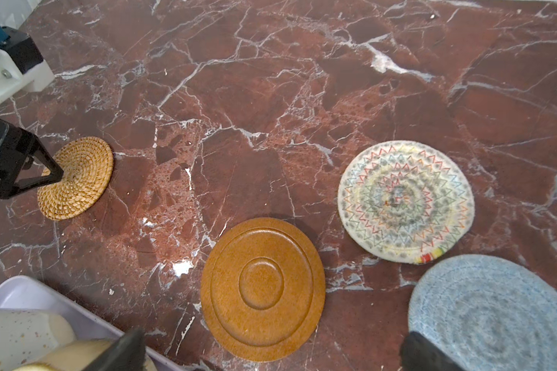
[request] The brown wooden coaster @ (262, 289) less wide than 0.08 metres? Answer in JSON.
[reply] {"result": false}
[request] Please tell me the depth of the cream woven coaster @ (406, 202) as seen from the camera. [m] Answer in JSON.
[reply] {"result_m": 0.224}
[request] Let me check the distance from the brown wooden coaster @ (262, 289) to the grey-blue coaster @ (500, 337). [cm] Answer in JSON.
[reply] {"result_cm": 17.2}
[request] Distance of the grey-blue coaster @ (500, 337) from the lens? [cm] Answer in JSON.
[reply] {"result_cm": 17.8}
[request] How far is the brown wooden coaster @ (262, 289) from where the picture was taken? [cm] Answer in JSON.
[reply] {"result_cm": 22.4}
